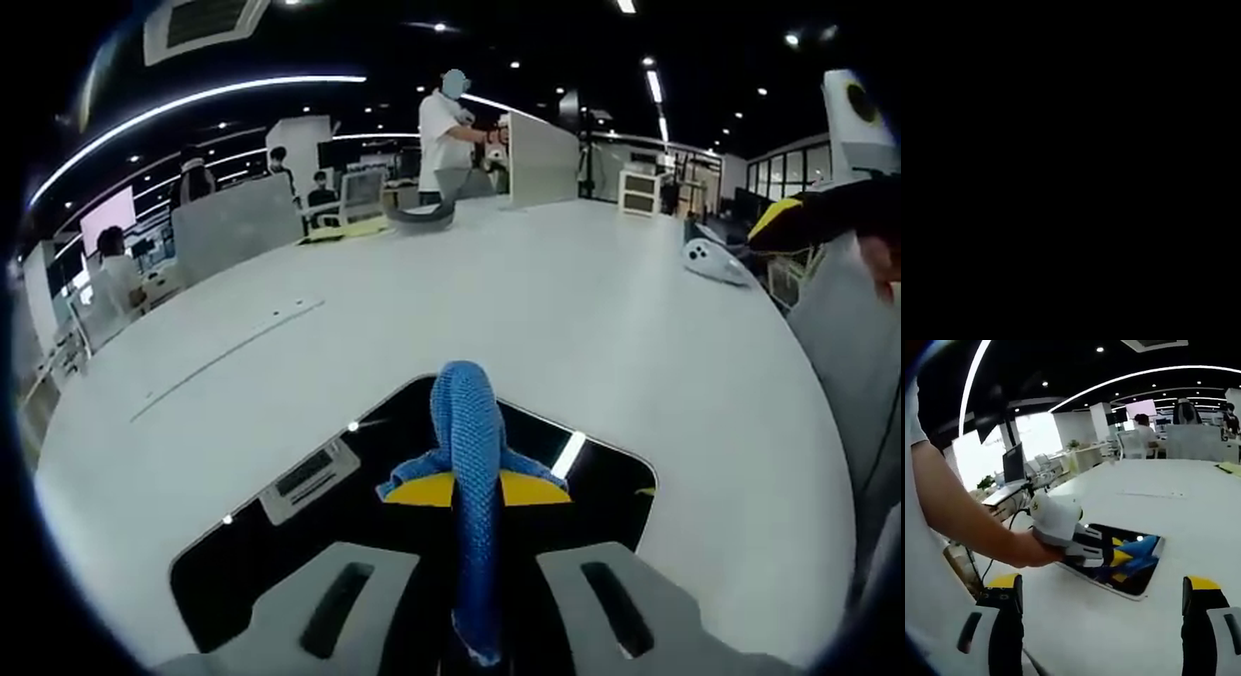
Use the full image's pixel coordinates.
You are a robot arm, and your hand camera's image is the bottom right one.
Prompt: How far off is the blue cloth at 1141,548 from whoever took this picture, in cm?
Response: 25.0

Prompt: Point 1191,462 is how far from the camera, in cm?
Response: 66.1

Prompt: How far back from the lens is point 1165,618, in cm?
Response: 13.8

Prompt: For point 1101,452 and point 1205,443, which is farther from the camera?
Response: point 1101,452

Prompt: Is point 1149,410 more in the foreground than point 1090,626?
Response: no

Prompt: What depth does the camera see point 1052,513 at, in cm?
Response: 20.0

